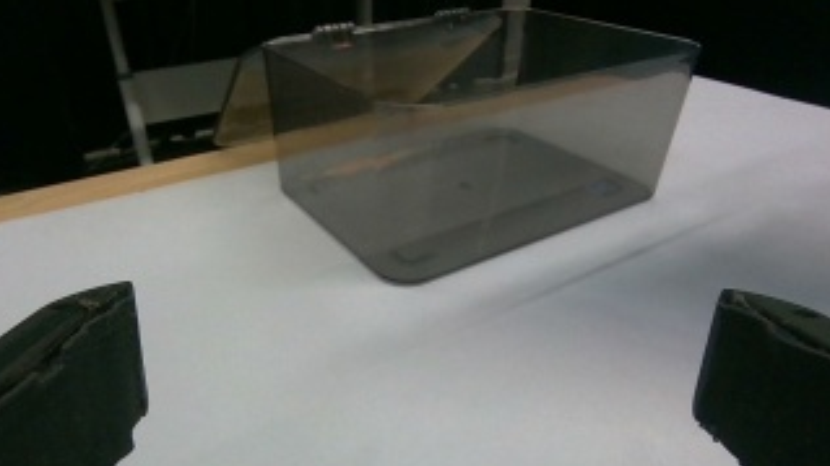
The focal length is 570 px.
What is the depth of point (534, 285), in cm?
30.8
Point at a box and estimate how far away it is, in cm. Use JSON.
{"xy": [480, 141], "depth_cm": 27.9}
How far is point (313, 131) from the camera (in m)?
0.328
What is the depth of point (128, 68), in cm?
155.7
